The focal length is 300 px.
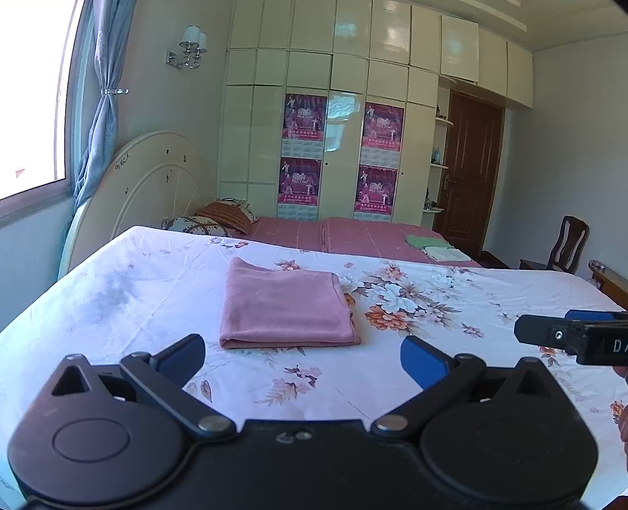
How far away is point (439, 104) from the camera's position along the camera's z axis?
2858 mm

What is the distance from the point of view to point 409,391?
399 millimetres

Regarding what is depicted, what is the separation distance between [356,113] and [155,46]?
1849 millimetres

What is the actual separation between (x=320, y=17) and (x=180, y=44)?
5.123ft

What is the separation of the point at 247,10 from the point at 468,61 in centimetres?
218.6

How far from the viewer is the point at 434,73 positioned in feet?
7.769

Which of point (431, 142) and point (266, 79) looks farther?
point (431, 142)

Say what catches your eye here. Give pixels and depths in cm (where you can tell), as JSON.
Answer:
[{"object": "wooden chair", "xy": [566, 245]}, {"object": "white floral bedsheet", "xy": [454, 315], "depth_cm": 62.2}, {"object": "cream rounded headboard", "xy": [150, 194], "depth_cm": 136.5}, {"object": "pink garment", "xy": [285, 309], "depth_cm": 53.2}, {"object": "brown door", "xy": [468, 173], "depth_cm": 318.7}]

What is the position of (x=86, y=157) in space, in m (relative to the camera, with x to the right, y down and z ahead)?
(-0.852, -0.381, 0.852)

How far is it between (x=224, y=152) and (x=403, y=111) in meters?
1.719

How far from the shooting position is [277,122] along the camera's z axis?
2538mm

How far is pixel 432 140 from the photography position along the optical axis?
262.8cm

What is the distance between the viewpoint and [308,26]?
218.2 cm

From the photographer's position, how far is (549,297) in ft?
2.382

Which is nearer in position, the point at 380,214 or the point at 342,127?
the point at 342,127

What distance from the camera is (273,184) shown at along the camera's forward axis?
2742mm

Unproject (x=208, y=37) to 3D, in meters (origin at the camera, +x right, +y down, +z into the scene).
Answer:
(-0.794, -1.693, 1.777)

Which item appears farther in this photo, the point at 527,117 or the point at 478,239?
the point at 478,239
